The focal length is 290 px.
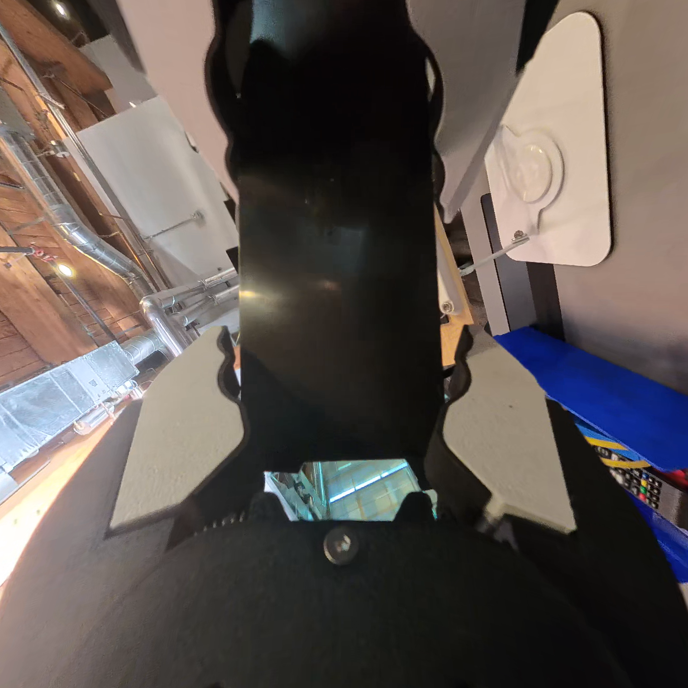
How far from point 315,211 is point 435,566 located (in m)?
0.10

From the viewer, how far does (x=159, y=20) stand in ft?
0.24

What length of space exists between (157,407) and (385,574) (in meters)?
0.07

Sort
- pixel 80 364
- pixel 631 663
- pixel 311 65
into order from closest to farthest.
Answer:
pixel 631 663 → pixel 311 65 → pixel 80 364

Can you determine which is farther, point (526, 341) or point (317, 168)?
point (526, 341)

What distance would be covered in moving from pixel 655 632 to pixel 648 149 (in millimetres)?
348

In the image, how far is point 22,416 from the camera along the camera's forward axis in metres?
1.43

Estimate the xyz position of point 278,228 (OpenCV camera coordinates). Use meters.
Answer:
(-0.023, -0.041, 0.102)

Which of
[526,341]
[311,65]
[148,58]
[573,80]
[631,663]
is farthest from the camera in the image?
[526,341]

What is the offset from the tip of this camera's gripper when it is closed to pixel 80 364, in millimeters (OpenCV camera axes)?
(-1709, 144, 1726)

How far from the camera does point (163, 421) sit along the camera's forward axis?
3.00 inches

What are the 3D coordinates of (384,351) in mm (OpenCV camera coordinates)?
(13, 2, 92)

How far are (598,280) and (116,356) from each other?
108.76 inches

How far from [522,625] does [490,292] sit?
580 mm

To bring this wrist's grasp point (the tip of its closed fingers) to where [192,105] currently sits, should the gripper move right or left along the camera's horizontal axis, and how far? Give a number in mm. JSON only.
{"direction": "left", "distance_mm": 49}

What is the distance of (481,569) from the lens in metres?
0.05

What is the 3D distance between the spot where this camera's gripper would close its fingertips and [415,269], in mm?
56

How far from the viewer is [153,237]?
399.7 cm

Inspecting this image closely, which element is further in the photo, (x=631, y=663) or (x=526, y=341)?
(x=526, y=341)

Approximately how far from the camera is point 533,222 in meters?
0.37

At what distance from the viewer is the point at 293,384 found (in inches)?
3.76

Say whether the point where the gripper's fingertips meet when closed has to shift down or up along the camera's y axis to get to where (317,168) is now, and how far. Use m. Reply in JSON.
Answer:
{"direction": "up", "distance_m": 0.052}

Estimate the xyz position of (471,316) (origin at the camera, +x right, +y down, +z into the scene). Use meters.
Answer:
(0.140, -0.030, 0.317)

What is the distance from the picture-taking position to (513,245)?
378 millimetres

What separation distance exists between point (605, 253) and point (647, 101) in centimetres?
12.9

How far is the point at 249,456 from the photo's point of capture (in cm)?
7.2

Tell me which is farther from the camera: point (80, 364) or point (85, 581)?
point (80, 364)
